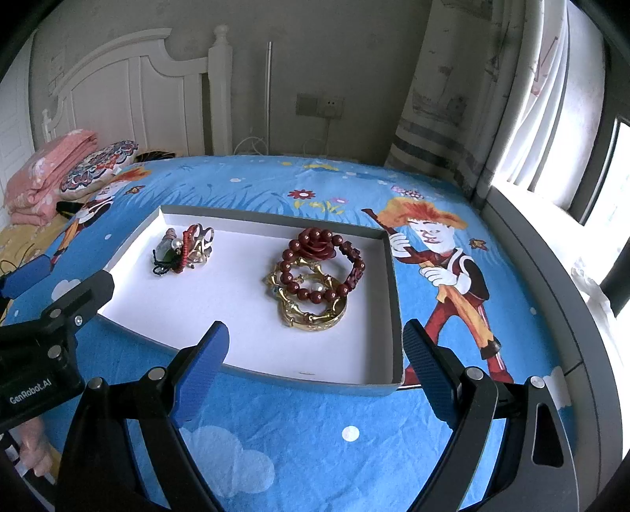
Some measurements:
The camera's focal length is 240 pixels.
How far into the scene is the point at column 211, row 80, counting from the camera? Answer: 669 millimeters.
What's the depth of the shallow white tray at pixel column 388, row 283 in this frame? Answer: 225 millimeters.
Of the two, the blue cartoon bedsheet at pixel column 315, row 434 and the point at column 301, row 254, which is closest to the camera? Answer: The blue cartoon bedsheet at pixel column 315, row 434.
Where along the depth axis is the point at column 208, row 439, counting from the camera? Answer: 126 millimeters.
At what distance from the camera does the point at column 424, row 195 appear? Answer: 424 millimeters.
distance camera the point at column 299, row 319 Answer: 202 millimeters.
